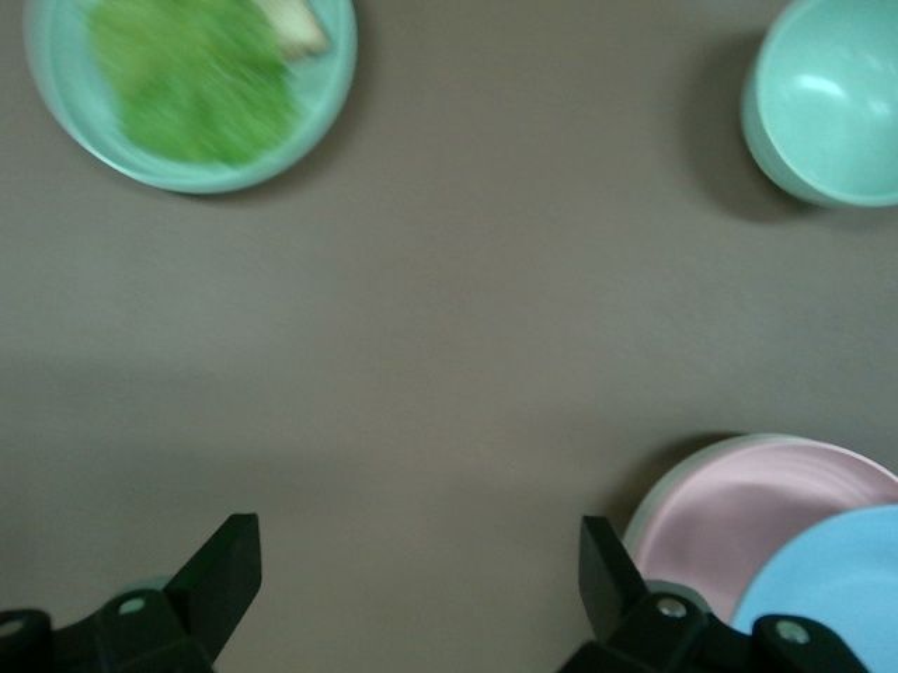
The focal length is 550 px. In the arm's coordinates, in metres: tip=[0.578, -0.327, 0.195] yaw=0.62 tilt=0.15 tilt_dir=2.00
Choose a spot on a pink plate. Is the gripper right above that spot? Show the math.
Pink plate: at (712, 522)
Going straight down, the gripper lands at: (430, 454)
Gap right in the image ≈ 0.179 m
Gap up in the image ≈ -0.045 m
Image right, in the arm's axes = (cos(yaw), sin(yaw)) = (cos(0.62), sin(0.62)) = (0.814, 0.581)
Image up, in the arm's axes = (-sin(yaw), cos(yaw)) = (-0.581, 0.814)
Move = gap right · image right + gap up · image up = 0.179 · (0.814, 0.581) + (-0.045) · (-0.581, 0.814) = (0.172, 0.067) m
Target = tip + move = (0.578, -0.327) + (0.172, 0.067) = (0.750, -0.260) m
Distance to move = √(0.172² + 0.067²) = 0.185 m
Lined up (within 0.02 m)? 0.185 ≥ 0.02, so no
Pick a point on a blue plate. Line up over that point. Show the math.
Blue plate: at (73, 87)
Going straight down, the gripper lands at: (430, 454)
Gap right in the image ≈ -0.221 m
Gap up in the image ≈ 0.235 m
Image right, in the arm's axes = (cos(yaw), sin(yaw)) = (cos(0.62), sin(0.62)) = (0.814, 0.581)
Image up, in the arm's axes = (-sin(yaw), cos(yaw)) = (-0.581, 0.814)
Move = gap right · image right + gap up · image up = -0.221 · (0.814, 0.581) + 0.235 · (-0.581, 0.814) = (-0.316, 0.063) m
Target = tip + move = (0.578, -0.327) + (-0.316, 0.063) = (0.262, -0.264) m
Distance to move = √((-0.316)² + 0.063²) = 0.322 m
Lined up already (within 0.02 m)? 0.322 ≥ 0.02, so no
